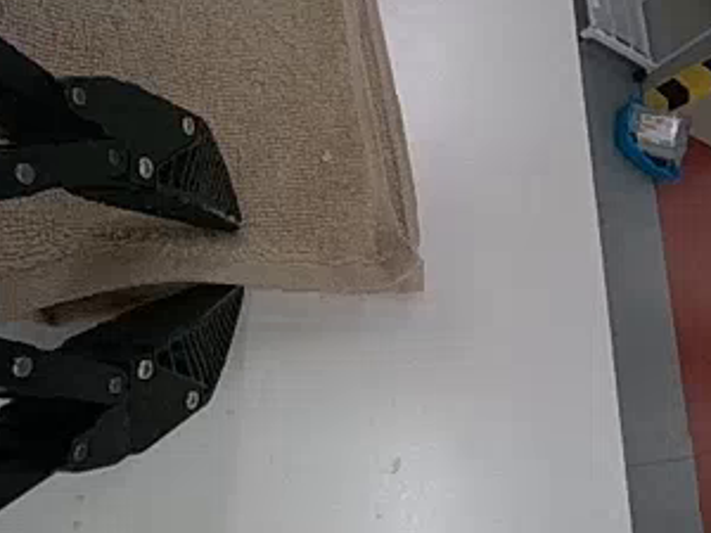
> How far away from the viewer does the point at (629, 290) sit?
169.8 cm
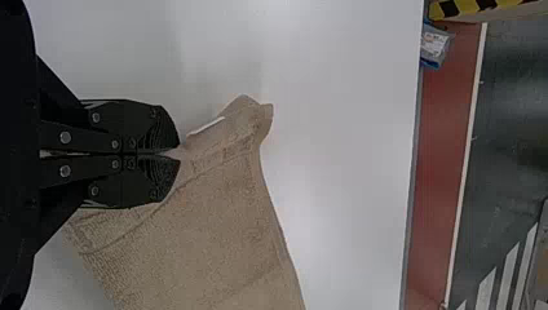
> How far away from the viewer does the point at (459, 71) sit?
223.8 cm
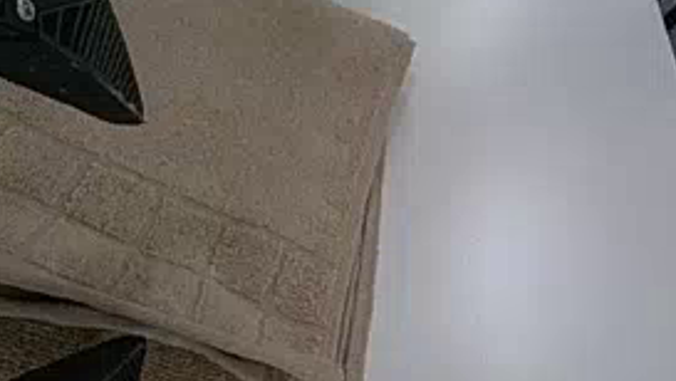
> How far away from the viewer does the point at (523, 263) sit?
31.7 cm
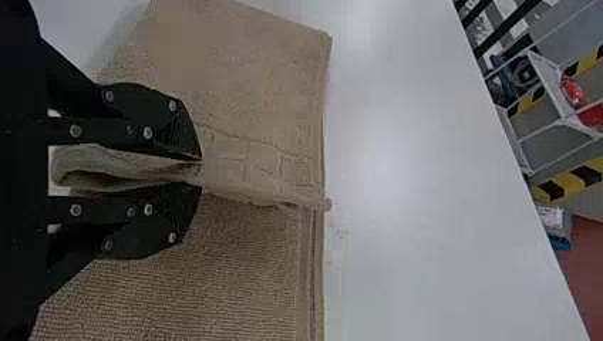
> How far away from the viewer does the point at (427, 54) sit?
48.7 cm
